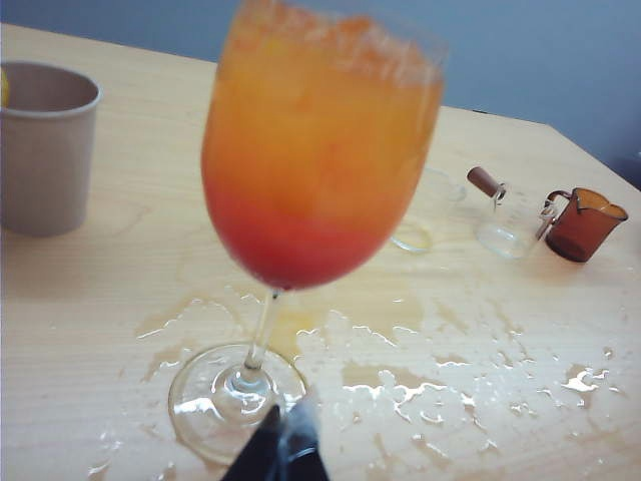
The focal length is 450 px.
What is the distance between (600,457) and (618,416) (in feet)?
0.16

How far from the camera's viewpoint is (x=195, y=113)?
518mm

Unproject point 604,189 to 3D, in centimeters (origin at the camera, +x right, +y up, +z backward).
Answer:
(42.5, 8.0, -70.7)

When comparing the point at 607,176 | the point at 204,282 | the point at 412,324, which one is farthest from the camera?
the point at 607,176

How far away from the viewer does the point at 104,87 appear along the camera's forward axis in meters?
0.50

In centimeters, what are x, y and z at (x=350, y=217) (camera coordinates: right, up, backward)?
(0.6, 0.7, -14.0)

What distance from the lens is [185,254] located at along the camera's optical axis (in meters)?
0.33

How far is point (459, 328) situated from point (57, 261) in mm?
284

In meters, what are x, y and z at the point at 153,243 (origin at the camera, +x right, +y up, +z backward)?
(-0.126, -0.001, -0.329)

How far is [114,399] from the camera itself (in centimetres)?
23.1

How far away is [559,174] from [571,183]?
2.3 cm

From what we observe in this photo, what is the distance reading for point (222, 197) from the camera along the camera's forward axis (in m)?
0.14

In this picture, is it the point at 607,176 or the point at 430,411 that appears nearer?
the point at 430,411

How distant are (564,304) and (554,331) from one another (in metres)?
0.05

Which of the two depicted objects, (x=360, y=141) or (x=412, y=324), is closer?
(x=360, y=141)

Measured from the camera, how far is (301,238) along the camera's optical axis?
0.14 meters

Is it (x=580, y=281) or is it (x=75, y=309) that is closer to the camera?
(x=75, y=309)

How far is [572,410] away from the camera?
0.31 metres

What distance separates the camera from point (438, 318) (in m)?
0.35

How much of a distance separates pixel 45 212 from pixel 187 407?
160mm

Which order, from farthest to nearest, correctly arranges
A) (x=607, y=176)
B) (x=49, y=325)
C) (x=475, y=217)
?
(x=607, y=176)
(x=475, y=217)
(x=49, y=325)

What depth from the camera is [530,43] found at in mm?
1174

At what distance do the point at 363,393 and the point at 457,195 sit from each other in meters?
0.33
